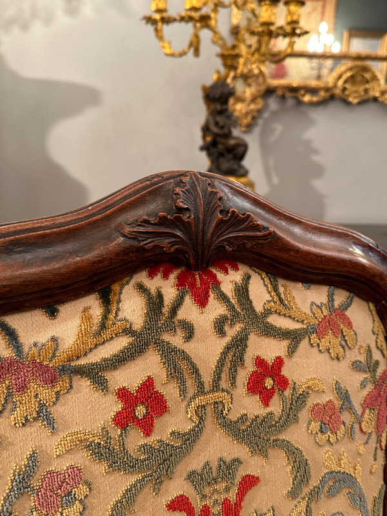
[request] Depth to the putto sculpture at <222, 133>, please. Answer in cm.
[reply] It's about 171.7 centimeters away.
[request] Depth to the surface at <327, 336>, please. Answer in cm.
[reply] It's about 90.2 centimeters away.
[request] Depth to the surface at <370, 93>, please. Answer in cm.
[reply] It's about 205.8 centimeters away.
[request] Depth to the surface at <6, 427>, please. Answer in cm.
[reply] It's about 78.0 centimeters away.
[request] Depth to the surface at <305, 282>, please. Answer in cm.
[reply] It's about 89.5 centimeters away.
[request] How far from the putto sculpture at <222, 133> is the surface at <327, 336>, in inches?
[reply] The distance is about 36.3 inches.
